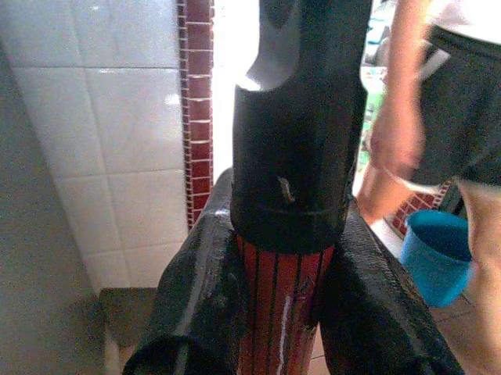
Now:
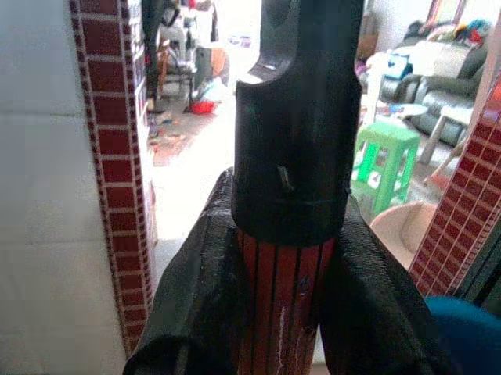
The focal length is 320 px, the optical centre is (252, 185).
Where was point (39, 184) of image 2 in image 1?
[141, 123]
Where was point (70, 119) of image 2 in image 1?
[167, 70]
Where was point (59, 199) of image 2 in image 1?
[154, 134]
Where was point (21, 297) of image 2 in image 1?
[118, 218]
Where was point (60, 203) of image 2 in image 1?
[155, 138]
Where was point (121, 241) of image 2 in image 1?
[197, 167]
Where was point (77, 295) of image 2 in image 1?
[159, 215]
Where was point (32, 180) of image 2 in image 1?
[137, 119]
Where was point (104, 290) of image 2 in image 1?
[179, 210]
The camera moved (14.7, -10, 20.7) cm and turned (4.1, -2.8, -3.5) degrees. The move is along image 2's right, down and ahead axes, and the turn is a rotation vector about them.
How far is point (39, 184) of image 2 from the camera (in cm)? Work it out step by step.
Match in image 1: (141, 123)
Lens distortion: small
Corrected for the turn = (141, 123) rotated by (-4.1, 2.8, 3.5) degrees = (163, 141)
Shift in x = 163 - 39 = 124 px
Pixels from centre = 163 - 252 = -89 px
Depth = (focal length * move right - pixels from centre * move ahead) / shift = (320 * 14.7 - (-89) * 20.7) / 124 = (4704 - (-1842.3)) / 124 = 6546.3 / 124 = 52.8 cm
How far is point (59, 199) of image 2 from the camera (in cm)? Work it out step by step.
Match in image 1: (154, 134)
Lens distortion: small
Corrected for the turn = (154, 134) rotated by (-4.1, 2.8, 3.5) degrees = (174, 153)
Shift in x = 174 - 59 = 115 px
Pixels from centre = 174 - 252 = -78 px
Depth = (focal length * move right - pixels from centre * move ahead) / shift = (320 * 14.7 - (-78) * 20.7) / 115 = (4704 - (-1614.6)) / 115 = 6318.6 / 115 = 54.9 cm
